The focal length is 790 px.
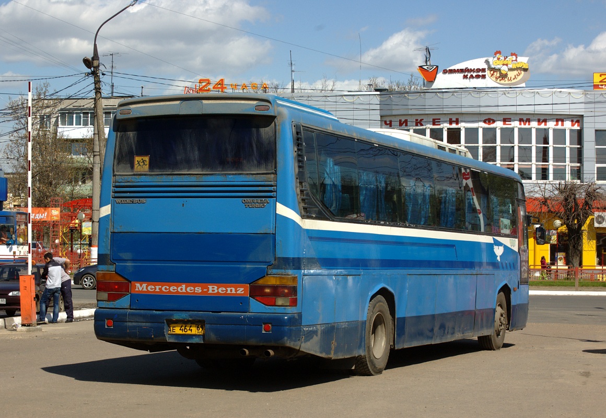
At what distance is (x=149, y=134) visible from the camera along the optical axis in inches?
374

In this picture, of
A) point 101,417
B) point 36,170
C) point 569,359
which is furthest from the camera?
point 36,170

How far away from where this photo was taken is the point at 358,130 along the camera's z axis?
10.5 metres

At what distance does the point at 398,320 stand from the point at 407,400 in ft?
8.80

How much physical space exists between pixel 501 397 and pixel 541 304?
20657mm

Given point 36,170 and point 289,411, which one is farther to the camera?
point 36,170

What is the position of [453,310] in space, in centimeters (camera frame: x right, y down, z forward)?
(251, 169, 1314)

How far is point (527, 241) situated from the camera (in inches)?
698

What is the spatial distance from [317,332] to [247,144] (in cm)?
230

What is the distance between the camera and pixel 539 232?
674 inches

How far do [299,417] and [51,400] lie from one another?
9.02 ft

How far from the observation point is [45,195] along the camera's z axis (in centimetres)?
6053

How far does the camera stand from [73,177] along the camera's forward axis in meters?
63.7

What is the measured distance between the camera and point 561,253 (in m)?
50.0

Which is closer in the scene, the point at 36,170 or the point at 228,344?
the point at 228,344

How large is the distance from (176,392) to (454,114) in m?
42.1

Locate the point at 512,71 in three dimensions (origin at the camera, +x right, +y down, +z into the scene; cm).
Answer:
(1300, -855, 4897)

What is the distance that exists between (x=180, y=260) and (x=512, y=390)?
4.24 metres

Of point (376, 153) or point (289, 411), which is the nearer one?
point (289, 411)

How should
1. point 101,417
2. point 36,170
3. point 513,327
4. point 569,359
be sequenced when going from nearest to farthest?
point 101,417
point 569,359
point 513,327
point 36,170

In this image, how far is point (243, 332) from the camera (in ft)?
28.6

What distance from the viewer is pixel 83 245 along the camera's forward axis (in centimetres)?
5312

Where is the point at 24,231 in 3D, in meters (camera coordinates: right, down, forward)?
(-13.60, 1.11, 38.53)
